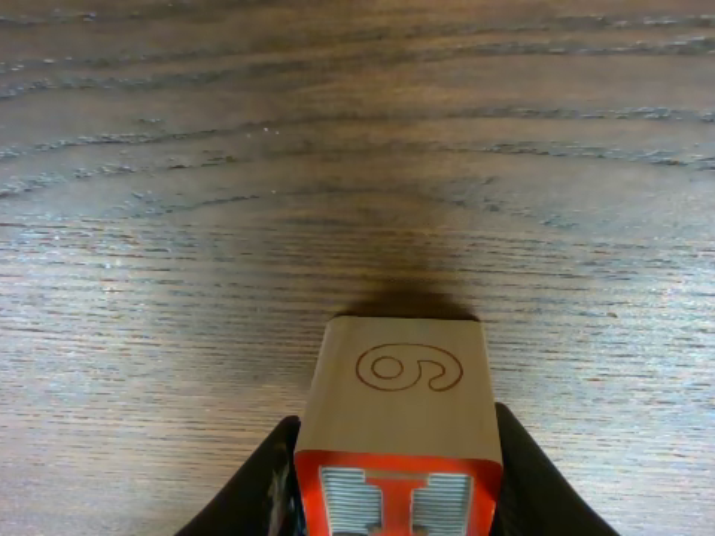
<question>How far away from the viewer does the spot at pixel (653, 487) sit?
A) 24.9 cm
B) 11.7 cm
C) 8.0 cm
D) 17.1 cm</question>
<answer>B</answer>
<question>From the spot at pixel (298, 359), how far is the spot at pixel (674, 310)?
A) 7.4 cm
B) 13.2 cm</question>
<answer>A</answer>
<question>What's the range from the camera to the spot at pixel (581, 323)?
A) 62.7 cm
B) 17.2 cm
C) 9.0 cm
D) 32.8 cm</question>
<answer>C</answer>
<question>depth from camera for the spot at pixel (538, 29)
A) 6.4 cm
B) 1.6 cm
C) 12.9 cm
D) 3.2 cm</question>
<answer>A</answer>
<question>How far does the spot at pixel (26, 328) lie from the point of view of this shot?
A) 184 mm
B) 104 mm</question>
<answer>B</answer>
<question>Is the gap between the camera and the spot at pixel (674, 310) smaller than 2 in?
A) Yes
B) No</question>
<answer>B</answer>
